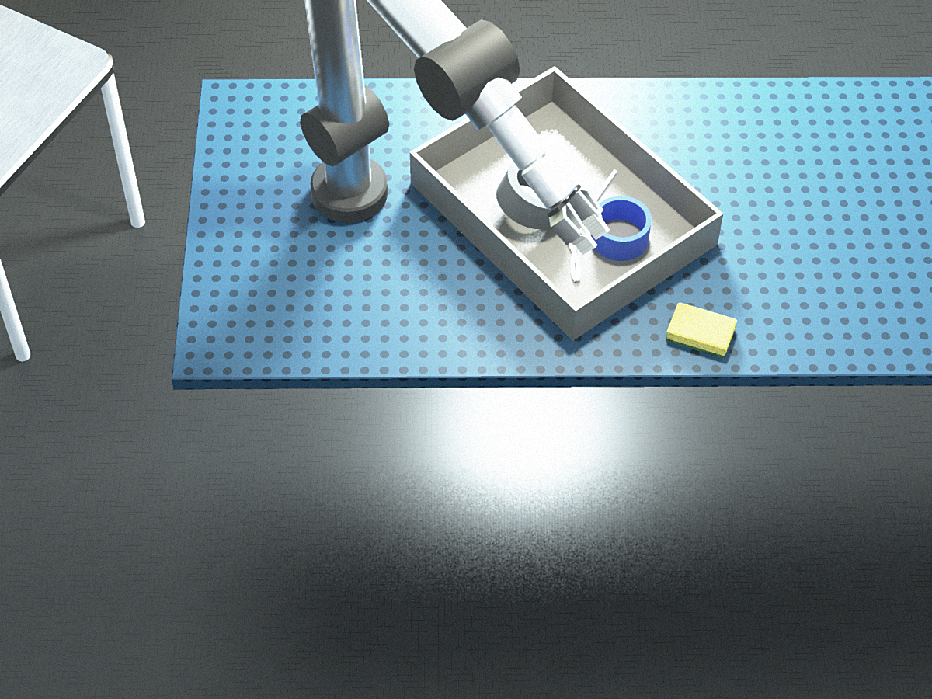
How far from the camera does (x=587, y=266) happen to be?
286.3 centimetres

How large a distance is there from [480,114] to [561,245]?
1.859 ft

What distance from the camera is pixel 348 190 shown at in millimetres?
2886

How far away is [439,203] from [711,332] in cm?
48.2

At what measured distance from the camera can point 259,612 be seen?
126.66 inches

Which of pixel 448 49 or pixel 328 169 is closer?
pixel 448 49

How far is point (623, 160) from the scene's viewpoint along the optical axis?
9.776 ft

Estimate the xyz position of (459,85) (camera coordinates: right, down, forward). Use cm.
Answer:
(-0.8, -33.2, 231.8)

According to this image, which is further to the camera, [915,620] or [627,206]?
[915,620]

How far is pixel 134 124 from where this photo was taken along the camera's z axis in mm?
3884

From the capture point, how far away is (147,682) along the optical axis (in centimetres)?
313.9

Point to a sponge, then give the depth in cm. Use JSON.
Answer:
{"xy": [700, 330], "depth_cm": 276.4}

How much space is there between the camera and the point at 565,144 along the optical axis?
301.1 centimetres

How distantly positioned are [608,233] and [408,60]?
1231 millimetres

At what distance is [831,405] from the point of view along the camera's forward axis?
347.9cm

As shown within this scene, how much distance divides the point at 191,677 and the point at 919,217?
56.44 inches

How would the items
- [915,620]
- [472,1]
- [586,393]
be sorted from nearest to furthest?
[915,620], [586,393], [472,1]

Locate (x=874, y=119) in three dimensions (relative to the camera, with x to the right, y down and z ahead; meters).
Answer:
(0.677, -0.380, 3.050)
